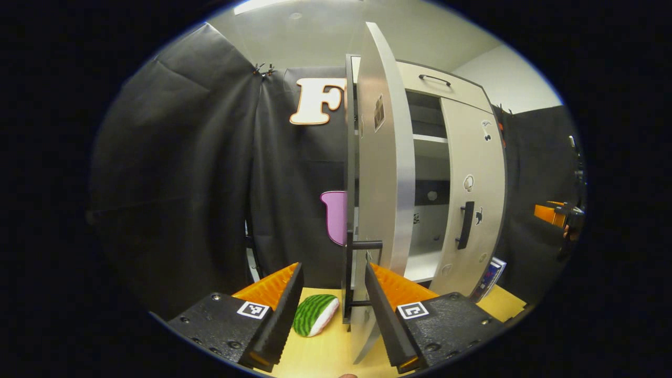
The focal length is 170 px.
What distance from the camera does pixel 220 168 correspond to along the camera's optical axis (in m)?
0.417

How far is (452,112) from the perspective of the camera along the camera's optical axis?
0.309 m

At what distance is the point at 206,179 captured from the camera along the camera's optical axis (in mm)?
353

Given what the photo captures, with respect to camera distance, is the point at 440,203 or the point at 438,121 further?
the point at 440,203

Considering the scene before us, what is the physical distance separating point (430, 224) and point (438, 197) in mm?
137

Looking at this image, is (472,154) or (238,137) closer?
(472,154)

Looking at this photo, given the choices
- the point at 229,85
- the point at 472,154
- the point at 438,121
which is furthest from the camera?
the point at 438,121

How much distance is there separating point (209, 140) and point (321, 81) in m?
0.580

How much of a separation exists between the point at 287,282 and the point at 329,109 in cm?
71.0

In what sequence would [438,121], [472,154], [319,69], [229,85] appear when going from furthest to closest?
1. [319,69]
2. [438,121]
3. [229,85]
4. [472,154]

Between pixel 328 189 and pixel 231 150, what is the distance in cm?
41.2

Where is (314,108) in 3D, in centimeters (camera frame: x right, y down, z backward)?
(-8.9, -40.4, -63.6)

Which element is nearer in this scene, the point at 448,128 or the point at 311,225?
the point at 448,128

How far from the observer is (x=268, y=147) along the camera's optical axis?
658 mm

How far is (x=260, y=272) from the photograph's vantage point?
0.665m

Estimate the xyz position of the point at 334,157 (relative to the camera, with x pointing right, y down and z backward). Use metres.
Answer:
(-0.001, -0.156, -0.665)

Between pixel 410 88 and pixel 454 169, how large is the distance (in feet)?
0.842

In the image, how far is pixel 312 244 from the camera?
72.5cm

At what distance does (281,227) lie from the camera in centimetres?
70.2

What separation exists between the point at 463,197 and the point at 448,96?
314 mm

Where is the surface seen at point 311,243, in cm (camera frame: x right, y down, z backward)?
(-10.9, 26.9, -72.5)

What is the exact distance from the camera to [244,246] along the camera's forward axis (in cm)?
55.3

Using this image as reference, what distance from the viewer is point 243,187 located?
0.550m
